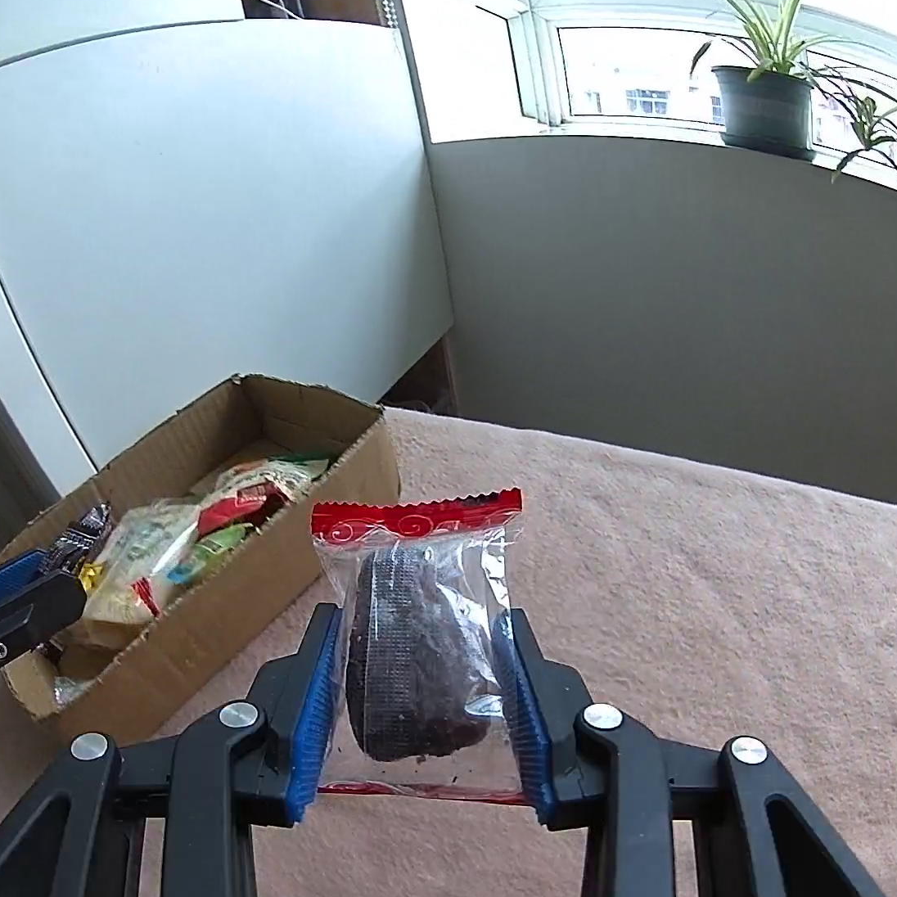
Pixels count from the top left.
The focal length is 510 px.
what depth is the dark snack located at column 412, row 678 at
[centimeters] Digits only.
9.0
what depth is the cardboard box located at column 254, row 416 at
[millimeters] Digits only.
401
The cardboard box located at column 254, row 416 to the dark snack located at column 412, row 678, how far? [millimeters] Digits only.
352
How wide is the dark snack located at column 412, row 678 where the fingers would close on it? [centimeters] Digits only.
2.6
